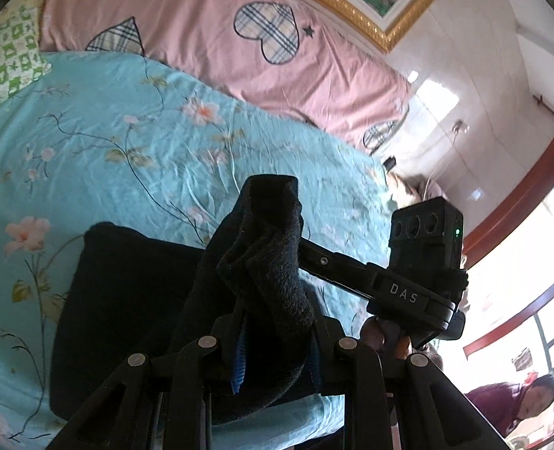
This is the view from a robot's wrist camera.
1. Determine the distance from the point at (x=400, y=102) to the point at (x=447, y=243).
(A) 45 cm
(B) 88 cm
(B)
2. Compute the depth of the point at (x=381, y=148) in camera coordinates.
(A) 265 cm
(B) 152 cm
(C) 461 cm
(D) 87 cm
(D)
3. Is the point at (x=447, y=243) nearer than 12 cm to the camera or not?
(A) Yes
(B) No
(B)
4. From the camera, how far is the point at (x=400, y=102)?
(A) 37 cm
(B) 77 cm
(B)
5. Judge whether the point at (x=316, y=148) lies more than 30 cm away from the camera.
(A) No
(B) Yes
(B)
